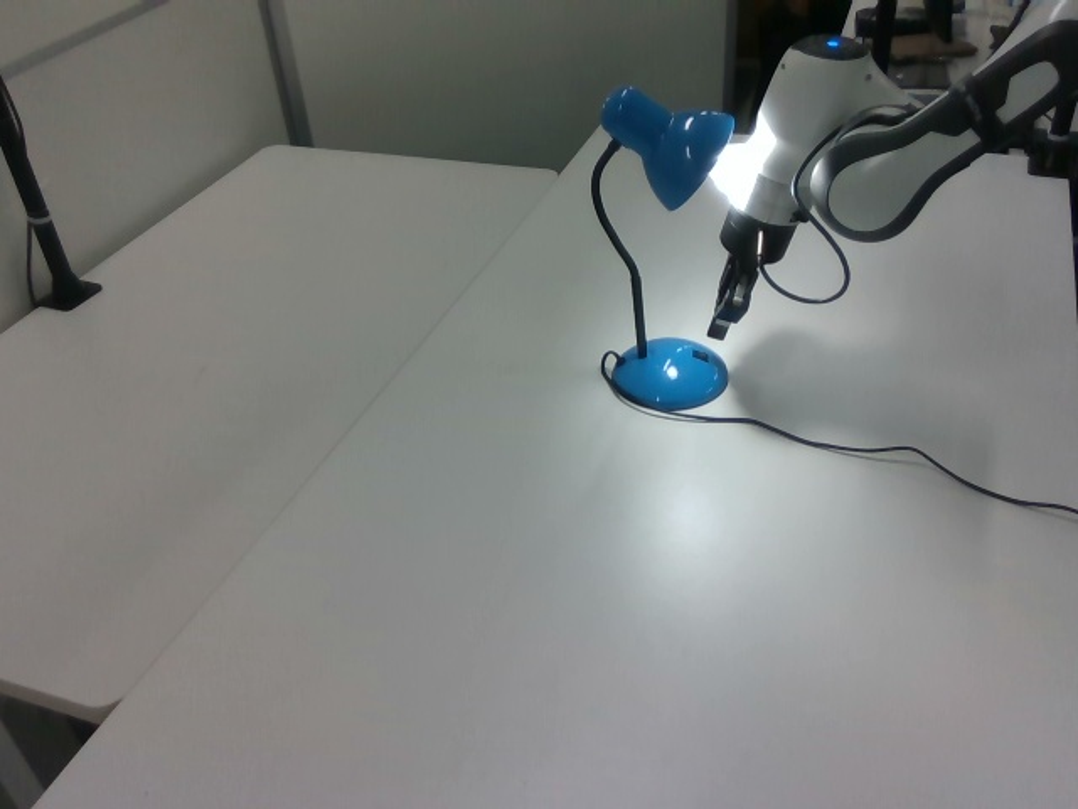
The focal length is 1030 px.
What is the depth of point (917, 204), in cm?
91.5
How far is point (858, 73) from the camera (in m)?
0.96
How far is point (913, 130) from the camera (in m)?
0.89
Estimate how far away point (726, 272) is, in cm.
113.8
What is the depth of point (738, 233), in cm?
109.2
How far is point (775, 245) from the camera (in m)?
1.09
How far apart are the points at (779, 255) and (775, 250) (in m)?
0.01
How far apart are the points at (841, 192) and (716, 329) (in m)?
0.30
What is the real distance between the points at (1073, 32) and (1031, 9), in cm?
5.3
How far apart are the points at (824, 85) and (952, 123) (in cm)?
13.9
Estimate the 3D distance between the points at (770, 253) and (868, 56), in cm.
21.9
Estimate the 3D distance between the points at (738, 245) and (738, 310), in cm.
7.3
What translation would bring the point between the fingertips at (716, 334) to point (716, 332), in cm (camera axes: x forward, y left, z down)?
-1.7, 0.3, -0.1
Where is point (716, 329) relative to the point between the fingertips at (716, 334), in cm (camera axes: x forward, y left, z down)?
-2.2, 0.4, -0.4
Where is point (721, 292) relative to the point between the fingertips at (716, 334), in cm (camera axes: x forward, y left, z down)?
-5.8, 0.4, -4.4
